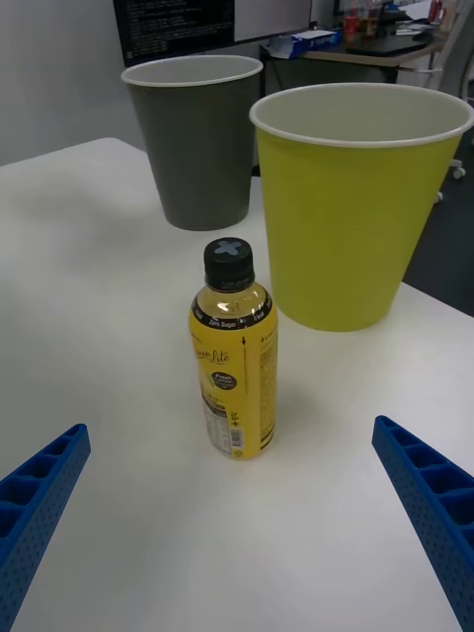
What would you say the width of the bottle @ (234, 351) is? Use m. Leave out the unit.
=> 0.059
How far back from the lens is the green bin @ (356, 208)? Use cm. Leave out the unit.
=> 34.5
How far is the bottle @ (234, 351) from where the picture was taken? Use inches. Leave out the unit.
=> 10.0
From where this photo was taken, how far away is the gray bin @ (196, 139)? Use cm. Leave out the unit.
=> 54.9
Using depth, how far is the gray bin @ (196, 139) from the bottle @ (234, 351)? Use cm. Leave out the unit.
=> 40.7
